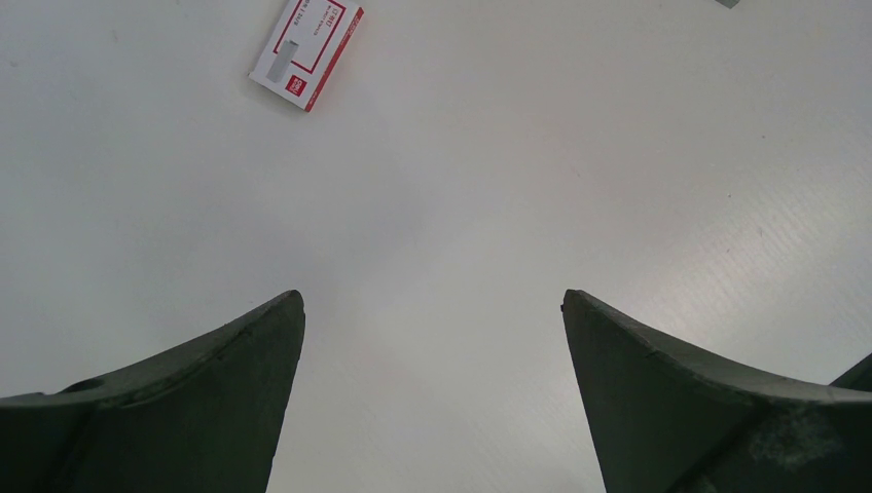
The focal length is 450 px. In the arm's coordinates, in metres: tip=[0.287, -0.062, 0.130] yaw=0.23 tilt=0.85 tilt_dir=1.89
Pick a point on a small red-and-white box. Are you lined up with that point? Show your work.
Small red-and-white box: pixel (313, 31)
Going straight down, the gripper lands at: (456, 271)
Error right in the image ≈ -0.083 m
Error up in the image ≈ 0.142 m
Image right, in the arm's axes = (cos(yaw), sin(yaw)) = (cos(0.23), sin(0.23)) = (0.974, 0.228)
Image up, in the arm's axes = (-sin(yaw), cos(yaw)) = (-0.228, 0.974)
Move = error right × image right + error up × image up = -0.083 × (0.974, 0.228) + 0.142 × (-0.228, 0.974) = (-0.113, 0.119) m
Target = tip + move = (0.287, -0.062) + (-0.113, 0.119) = (0.174, 0.057) m
Length of the move = √((-0.113)² + 0.119²) = 0.164 m
Lined up (within 0.02 m)? 0.164 ≥ 0.02, so no
